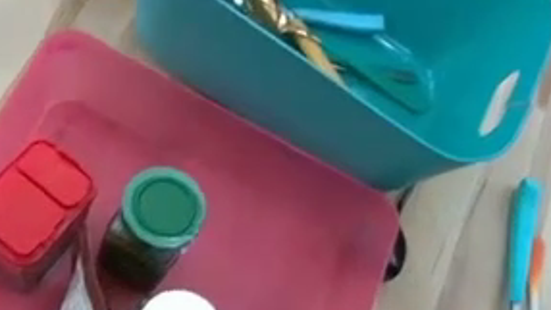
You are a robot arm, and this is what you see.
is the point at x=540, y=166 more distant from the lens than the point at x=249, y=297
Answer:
yes
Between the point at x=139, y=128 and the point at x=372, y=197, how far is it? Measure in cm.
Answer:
around 16.7cm
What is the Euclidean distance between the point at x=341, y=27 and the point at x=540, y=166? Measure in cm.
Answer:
around 21.5cm
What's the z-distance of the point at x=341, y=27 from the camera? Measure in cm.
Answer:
around 53.8cm
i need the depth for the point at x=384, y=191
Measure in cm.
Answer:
around 46.3cm
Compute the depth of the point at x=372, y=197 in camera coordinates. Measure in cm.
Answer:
around 42.0cm
